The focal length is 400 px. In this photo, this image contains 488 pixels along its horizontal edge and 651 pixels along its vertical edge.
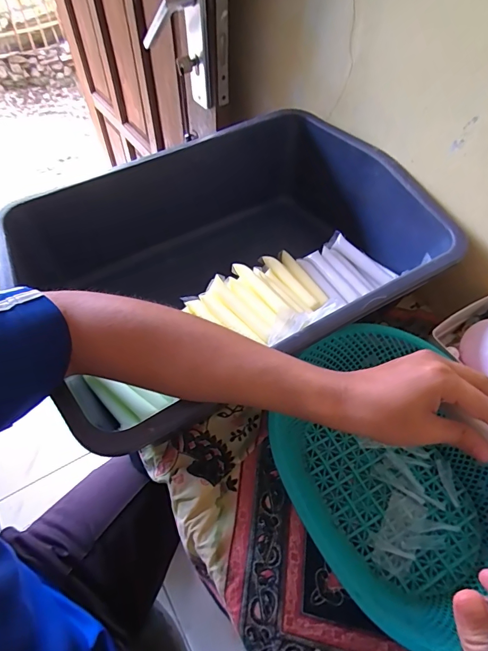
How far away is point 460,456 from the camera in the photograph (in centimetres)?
46.2

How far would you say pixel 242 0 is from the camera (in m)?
0.656

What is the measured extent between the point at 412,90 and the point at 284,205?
25.5 centimetres

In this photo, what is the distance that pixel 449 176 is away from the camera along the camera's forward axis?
1.611 feet

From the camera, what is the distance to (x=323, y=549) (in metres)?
0.350

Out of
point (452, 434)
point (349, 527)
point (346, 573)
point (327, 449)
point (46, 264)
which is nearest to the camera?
point (452, 434)

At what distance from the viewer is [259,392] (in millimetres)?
326

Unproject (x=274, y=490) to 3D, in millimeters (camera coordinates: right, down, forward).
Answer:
(35, 188, 456)

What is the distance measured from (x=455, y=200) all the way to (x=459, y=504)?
356 mm

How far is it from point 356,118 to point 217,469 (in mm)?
528

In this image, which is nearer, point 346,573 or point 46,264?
point 346,573

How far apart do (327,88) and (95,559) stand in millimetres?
743

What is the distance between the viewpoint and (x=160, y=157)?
1.868 ft

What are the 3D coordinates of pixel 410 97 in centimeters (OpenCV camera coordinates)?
(20.8, -28.4, 50.1)

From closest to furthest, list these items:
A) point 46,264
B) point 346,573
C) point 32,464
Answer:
point 346,573, point 46,264, point 32,464

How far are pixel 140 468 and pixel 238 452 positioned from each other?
209 mm

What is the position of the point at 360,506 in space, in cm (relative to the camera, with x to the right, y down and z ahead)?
(13.0, 20.2, 44.7)

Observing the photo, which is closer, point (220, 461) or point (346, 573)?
point (346, 573)

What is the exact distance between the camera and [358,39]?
1.728ft

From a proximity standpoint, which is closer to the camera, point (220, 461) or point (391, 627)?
point (391, 627)

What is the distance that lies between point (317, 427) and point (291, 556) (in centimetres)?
14.4

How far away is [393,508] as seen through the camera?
0.444 m

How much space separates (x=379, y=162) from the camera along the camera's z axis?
1.810 feet
